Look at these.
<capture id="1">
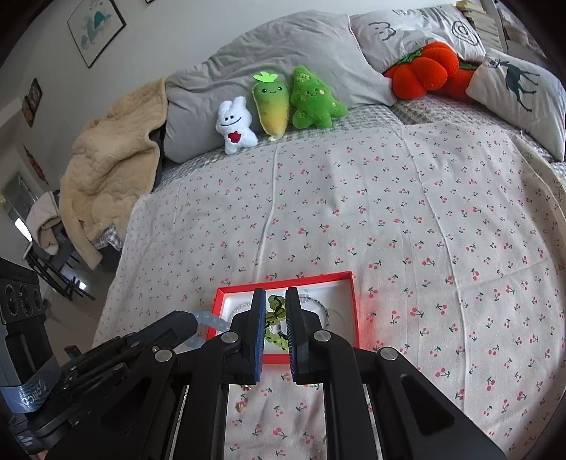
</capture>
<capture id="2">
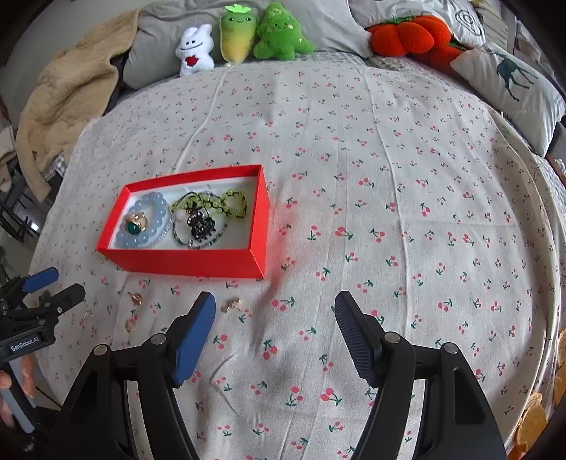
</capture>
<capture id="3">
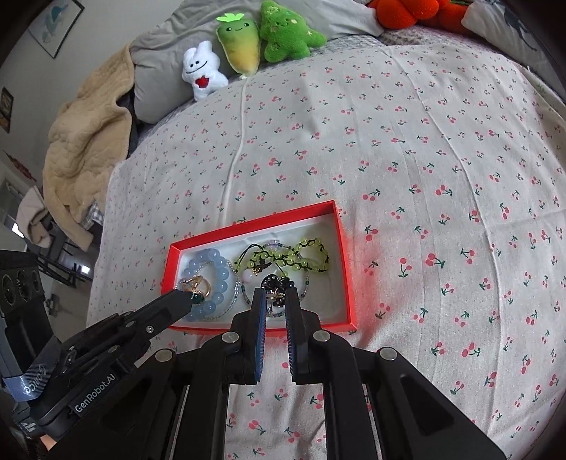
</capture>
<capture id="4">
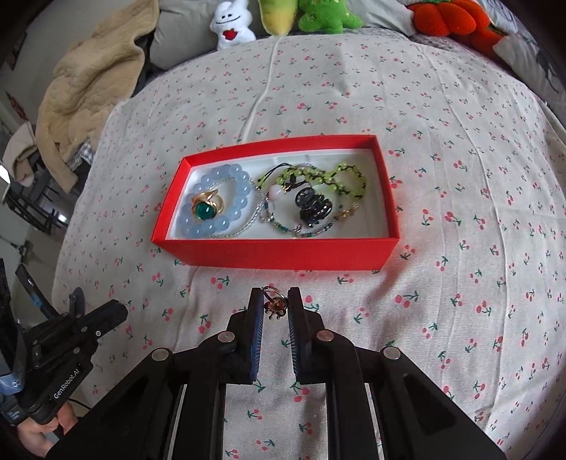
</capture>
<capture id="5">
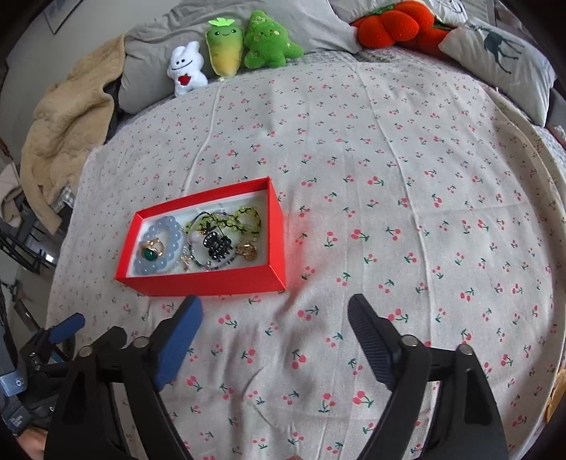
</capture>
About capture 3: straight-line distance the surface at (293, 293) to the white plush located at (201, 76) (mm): 640
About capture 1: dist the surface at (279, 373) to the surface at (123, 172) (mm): 1002
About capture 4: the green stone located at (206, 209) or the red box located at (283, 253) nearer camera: red box
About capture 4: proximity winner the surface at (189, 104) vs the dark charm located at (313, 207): dark charm located at (313, 207)
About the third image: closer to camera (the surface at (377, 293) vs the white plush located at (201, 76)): surface at (377, 293)
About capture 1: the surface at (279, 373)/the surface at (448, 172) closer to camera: surface at (279, 373)
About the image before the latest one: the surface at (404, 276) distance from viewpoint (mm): 145
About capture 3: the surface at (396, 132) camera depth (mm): 222
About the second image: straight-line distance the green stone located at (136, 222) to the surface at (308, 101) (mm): 327
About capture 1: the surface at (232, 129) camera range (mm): 618
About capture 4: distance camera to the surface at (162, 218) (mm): 168
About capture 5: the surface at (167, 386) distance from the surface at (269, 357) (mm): 120
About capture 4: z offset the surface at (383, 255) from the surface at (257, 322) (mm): 39
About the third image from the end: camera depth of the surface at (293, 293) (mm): 112
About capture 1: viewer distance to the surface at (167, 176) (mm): 857
